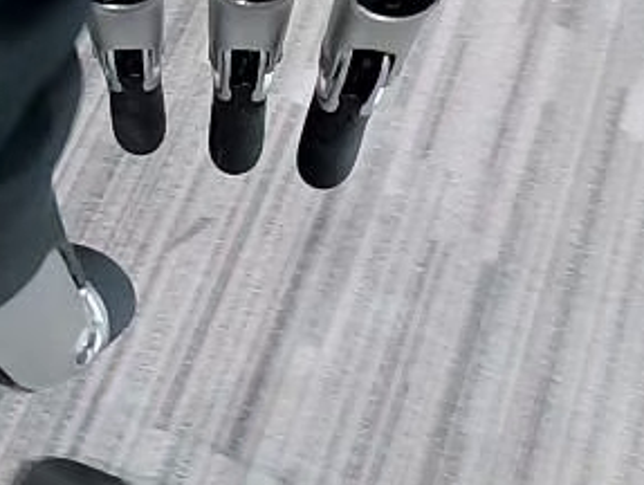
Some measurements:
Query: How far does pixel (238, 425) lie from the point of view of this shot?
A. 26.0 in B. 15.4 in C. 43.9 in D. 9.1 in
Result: A
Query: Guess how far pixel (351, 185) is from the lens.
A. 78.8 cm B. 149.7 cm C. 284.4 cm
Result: A
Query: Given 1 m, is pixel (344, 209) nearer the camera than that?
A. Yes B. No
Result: A
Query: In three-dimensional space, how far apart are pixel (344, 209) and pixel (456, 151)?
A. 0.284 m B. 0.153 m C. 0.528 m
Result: B
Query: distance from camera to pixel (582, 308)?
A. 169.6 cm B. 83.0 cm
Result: B
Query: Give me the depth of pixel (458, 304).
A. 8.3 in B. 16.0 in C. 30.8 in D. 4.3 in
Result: C
